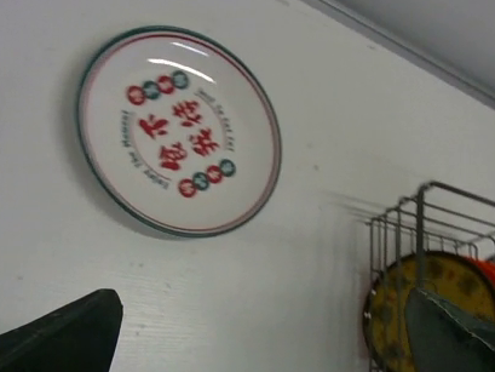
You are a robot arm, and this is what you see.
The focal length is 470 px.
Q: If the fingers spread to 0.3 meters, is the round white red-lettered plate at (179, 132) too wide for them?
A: nope
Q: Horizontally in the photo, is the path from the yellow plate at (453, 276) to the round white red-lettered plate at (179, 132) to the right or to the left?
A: left
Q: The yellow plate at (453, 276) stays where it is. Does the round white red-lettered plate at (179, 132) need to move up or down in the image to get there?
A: down
